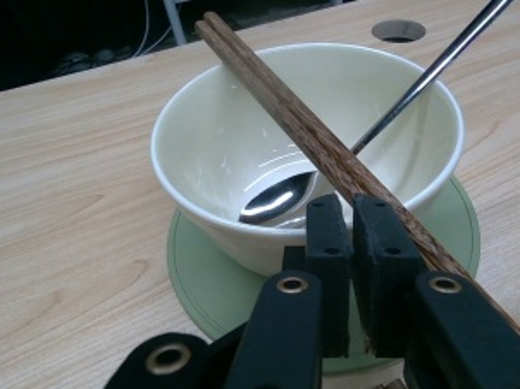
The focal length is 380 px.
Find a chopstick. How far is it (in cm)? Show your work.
Location: (341, 167)
Edge pixels: (344, 198), (370, 172)
Size in pixels = √((370 - 344)² + (198 - 172)²) = 37 px
Physical size ≈ 1.0 cm
Depth = focal length × physical size / size in pixels = 380 × 1.0 / 37 = 10.3 cm
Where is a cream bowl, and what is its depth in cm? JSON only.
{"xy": [226, 152], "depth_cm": 19.0}
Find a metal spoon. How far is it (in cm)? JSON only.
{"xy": [281, 198], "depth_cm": 18.0}
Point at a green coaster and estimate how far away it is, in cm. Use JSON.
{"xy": [216, 286], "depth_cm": 17.5}
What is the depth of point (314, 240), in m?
0.078
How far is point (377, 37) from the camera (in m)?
0.350
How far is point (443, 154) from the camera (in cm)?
14.4
